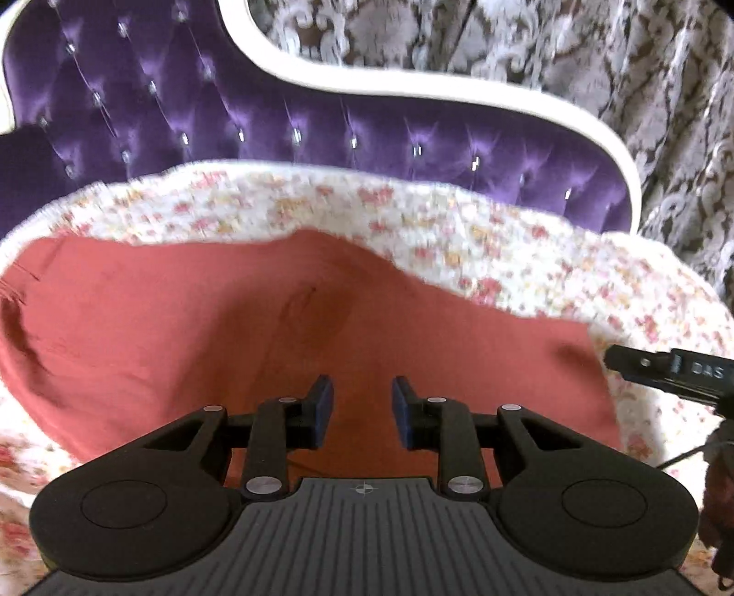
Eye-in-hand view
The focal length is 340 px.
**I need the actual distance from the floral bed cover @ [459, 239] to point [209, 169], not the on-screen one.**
36.7 cm

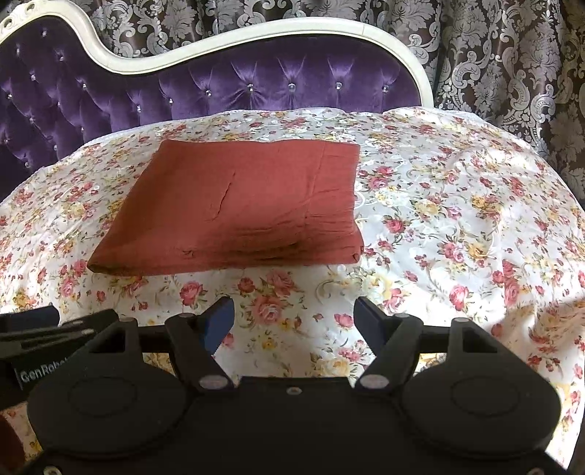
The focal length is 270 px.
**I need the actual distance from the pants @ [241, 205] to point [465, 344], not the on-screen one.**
23.6 cm

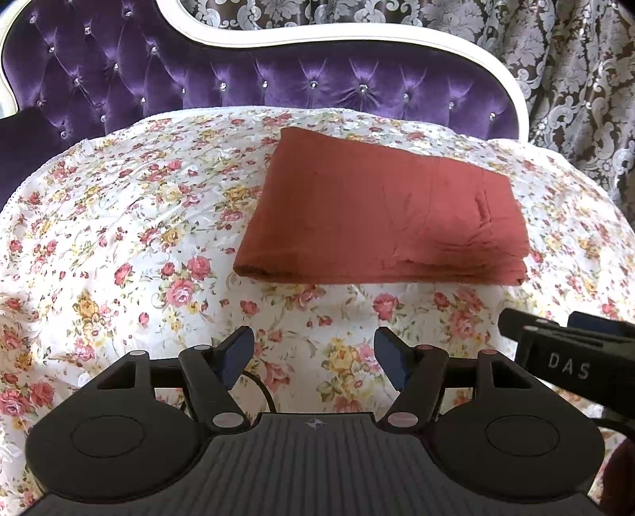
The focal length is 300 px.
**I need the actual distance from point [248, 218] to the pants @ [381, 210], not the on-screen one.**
13.4 cm

